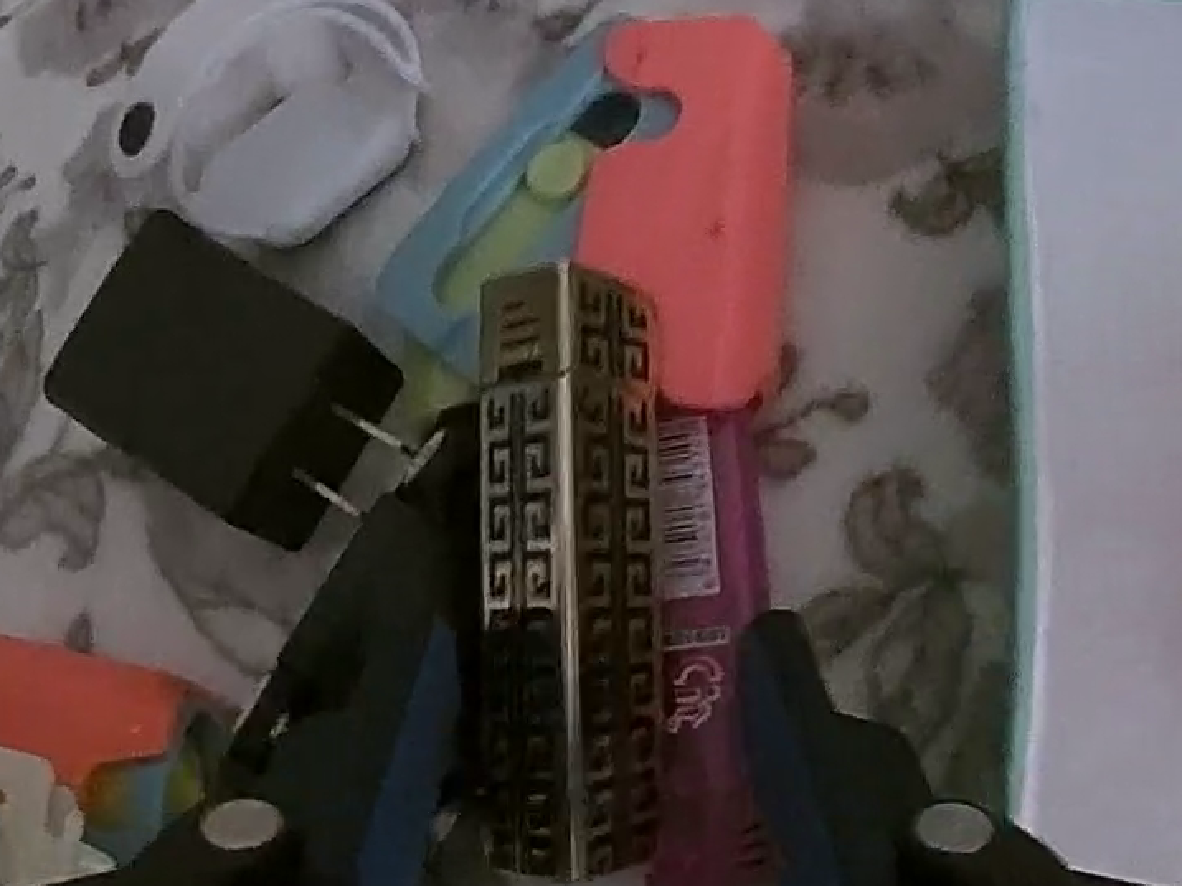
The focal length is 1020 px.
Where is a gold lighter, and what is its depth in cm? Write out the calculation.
Location: (570, 362)
Endpoints: (562, 876), (572, 264)
Apparent size = √((572 − 562)² + (876 − 264)²) = 612 px
Real size ≈ 7.9 cm
Distance from the camera = focal length × real size ÷ apparent size = 1020 × 7.9 ÷ 612 = 13.2 cm
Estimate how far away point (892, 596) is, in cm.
14.0
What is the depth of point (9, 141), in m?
0.25
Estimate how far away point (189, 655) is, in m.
0.17
